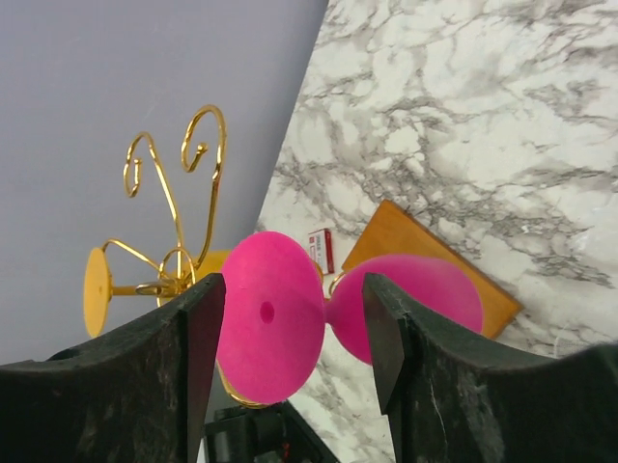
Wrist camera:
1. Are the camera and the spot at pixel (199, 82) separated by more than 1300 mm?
nope
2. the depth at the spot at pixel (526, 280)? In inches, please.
roughly 15.4 in
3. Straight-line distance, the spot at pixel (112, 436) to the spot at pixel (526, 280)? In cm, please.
roughly 41.6 cm
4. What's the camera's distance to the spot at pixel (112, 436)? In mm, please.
roughly 66 mm
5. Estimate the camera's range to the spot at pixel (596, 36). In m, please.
roughly 0.370 m
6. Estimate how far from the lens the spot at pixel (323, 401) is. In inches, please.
roughly 22.7 in
